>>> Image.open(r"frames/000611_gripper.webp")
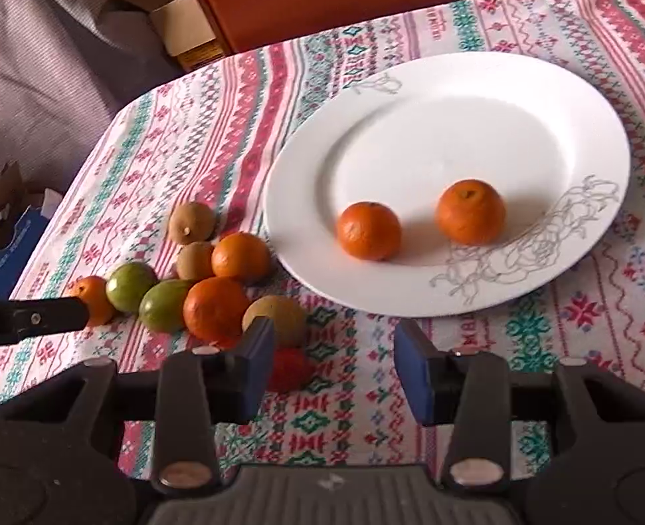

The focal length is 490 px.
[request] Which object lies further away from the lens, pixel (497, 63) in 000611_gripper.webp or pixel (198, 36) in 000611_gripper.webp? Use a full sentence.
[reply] Depth comparison of pixel (497, 63) in 000611_gripper.webp and pixel (198, 36) in 000611_gripper.webp: the farther is pixel (198, 36) in 000611_gripper.webp.
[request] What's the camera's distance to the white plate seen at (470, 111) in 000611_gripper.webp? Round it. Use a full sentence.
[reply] In camera coordinates, the white plate seen at (470, 111) in 000611_gripper.webp has a depth of 29 cm.
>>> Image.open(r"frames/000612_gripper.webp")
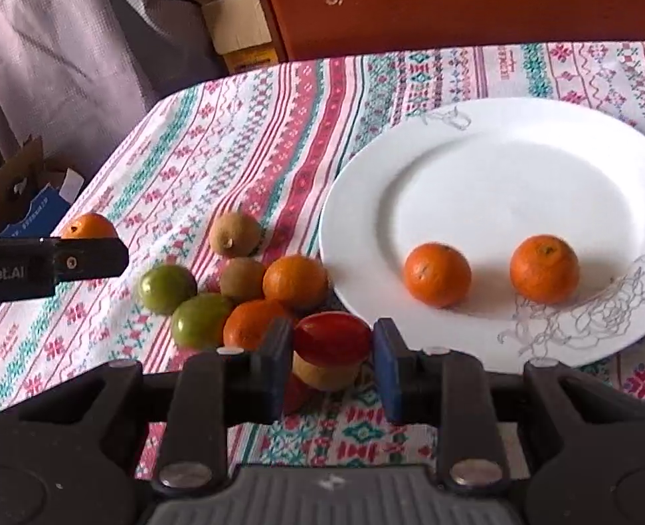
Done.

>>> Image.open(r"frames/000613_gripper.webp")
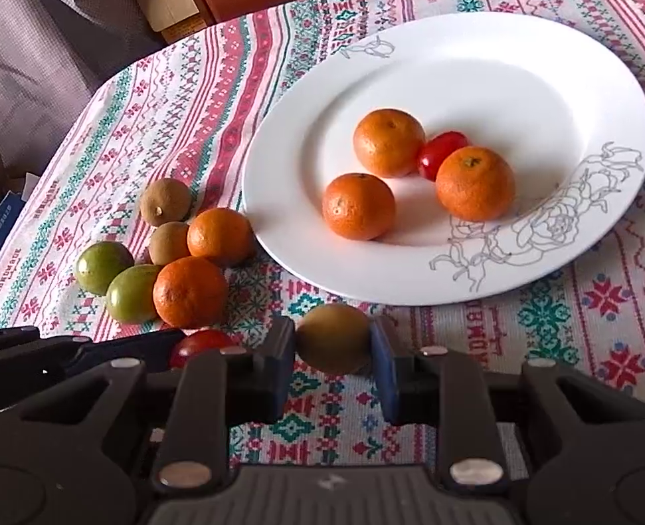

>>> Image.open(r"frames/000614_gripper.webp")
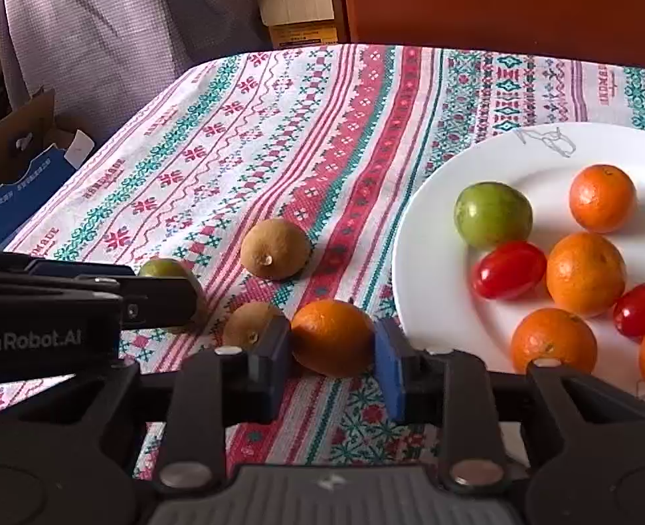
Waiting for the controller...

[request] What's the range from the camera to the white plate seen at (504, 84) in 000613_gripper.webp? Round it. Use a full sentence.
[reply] The white plate seen at (504, 84) in 000613_gripper.webp sits 24 cm from the camera.
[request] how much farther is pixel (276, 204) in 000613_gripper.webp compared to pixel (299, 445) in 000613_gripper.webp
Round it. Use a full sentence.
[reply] The depth of pixel (276, 204) in 000613_gripper.webp exceeds that of pixel (299, 445) in 000613_gripper.webp by 7 cm.
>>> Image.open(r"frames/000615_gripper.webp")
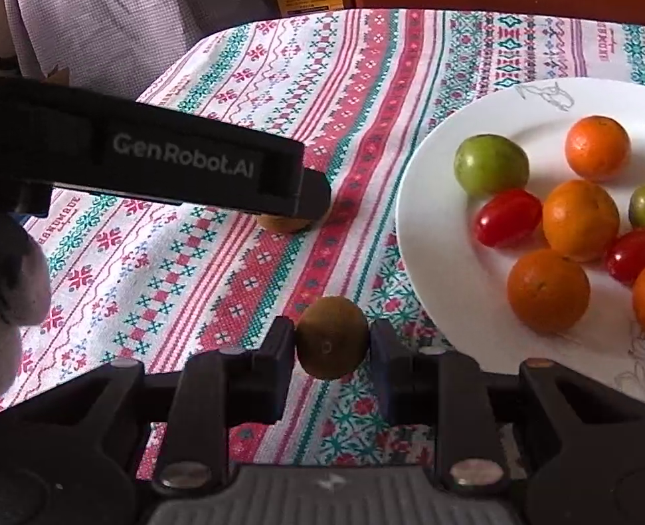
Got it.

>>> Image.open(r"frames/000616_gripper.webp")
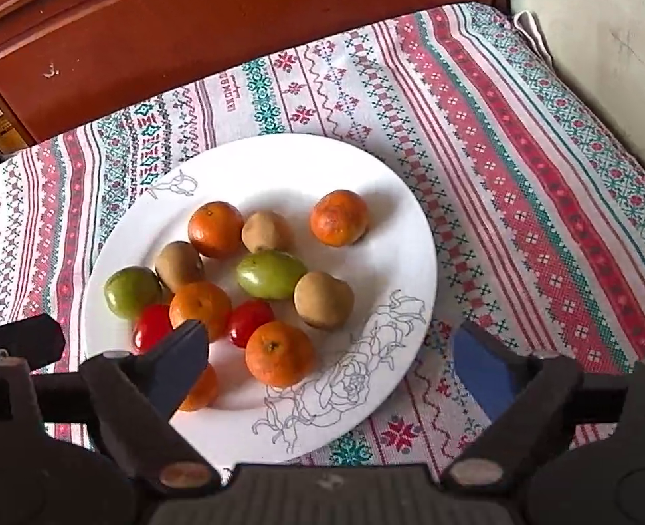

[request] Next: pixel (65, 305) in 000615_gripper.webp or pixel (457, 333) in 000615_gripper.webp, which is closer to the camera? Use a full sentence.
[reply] Between pixel (65, 305) in 000615_gripper.webp and pixel (457, 333) in 000615_gripper.webp, the one more in the foreground is pixel (457, 333) in 000615_gripper.webp.
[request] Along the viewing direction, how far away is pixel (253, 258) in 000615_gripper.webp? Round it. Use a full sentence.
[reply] From the lens, pixel (253, 258) in 000615_gripper.webp is about 23 cm away.
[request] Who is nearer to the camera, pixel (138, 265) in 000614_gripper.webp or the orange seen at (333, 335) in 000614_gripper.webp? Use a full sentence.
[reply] Weighing pixel (138, 265) in 000614_gripper.webp against the orange seen at (333, 335) in 000614_gripper.webp for camera distance, the nearer is the orange seen at (333, 335) in 000614_gripper.webp.
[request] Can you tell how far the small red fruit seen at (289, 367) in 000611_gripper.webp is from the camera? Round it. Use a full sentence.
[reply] As far as I can tell, the small red fruit seen at (289, 367) in 000611_gripper.webp is 21 cm from the camera.
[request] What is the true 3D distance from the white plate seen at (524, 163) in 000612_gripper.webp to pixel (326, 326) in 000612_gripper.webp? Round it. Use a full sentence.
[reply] The distance separating the white plate seen at (524, 163) in 000612_gripper.webp and pixel (326, 326) in 000612_gripper.webp is roughly 19 cm.
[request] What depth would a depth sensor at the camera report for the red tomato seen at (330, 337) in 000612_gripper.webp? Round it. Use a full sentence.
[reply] Seen from the camera, the red tomato seen at (330, 337) in 000612_gripper.webp lies at a depth of 14 cm.
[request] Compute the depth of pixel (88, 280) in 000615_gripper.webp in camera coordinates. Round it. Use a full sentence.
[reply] The camera depth at pixel (88, 280) in 000615_gripper.webp is 24 cm.
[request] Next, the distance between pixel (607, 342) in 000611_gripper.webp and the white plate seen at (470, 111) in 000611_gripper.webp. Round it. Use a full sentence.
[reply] As the crow flies, pixel (607, 342) in 000611_gripper.webp to the white plate seen at (470, 111) in 000611_gripper.webp is 17 cm.
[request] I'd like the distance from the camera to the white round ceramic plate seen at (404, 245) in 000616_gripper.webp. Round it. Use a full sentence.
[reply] The camera sees the white round ceramic plate seen at (404, 245) in 000616_gripper.webp at a depth of 26 cm.
